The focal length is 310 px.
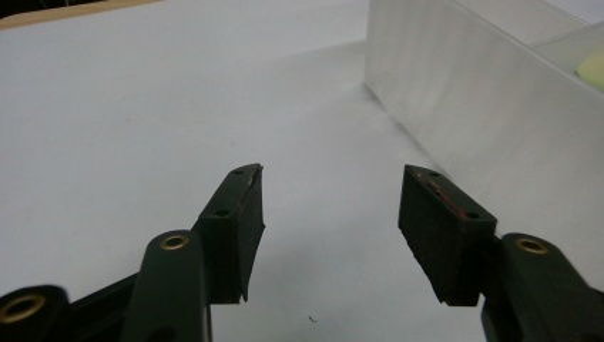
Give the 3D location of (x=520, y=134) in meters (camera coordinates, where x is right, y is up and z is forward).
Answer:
(0.095, 0.016, 0.133)

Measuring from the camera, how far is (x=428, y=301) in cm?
15.2

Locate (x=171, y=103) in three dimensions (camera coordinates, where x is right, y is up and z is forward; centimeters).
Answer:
(-9.9, 5.2, 23.5)

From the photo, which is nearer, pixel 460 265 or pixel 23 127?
pixel 460 265

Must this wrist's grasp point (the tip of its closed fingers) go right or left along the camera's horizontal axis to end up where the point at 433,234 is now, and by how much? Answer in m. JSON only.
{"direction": "right", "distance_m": 0.026}

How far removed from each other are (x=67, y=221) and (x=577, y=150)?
0.807 feet

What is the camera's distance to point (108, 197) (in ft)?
0.605

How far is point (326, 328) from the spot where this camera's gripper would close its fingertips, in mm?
73

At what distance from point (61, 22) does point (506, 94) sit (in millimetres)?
386

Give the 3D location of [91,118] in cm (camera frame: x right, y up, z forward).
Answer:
(-15.3, 3.8, 22.4)

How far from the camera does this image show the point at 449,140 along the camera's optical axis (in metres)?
0.177

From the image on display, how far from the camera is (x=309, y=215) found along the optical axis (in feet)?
0.588

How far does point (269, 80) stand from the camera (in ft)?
0.829

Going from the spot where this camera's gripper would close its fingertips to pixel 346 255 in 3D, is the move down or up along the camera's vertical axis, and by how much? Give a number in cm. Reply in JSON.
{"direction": "down", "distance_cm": 3.8}

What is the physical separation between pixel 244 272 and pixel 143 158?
15.7 centimetres

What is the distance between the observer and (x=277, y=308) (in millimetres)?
149

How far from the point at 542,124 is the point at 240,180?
0.395 feet

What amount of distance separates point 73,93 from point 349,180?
22.5 centimetres

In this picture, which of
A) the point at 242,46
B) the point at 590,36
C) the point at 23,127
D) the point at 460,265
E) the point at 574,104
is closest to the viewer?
the point at 460,265

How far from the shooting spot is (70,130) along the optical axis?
0.217 metres

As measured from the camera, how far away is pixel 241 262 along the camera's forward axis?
7.6 cm

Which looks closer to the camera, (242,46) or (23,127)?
(23,127)

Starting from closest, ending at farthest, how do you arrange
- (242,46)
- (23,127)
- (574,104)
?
1. (574,104)
2. (23,127)
3. (242,46)

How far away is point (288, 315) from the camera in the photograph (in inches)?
5.80

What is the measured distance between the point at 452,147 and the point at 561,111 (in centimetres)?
6.5

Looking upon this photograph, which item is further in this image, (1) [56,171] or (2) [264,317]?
(1) [56,171]

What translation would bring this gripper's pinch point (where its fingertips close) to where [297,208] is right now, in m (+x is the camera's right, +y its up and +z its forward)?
(-0.013, -0.015, 0.069)
